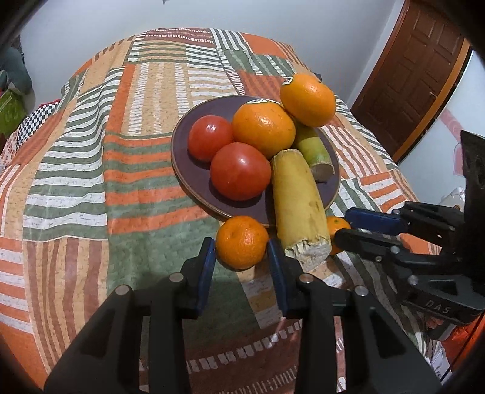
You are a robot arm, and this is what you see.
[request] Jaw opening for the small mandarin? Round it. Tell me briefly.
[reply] The estimated width of the small mandarin is 4 centimeters.
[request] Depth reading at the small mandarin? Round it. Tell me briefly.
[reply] The small mandarin sits 12 centimeters from the camera.
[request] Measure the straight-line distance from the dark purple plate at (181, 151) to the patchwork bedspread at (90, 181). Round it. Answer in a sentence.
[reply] A string stretched from the dark purple plate to the patchwork bedspread would measure 11 centimeters.
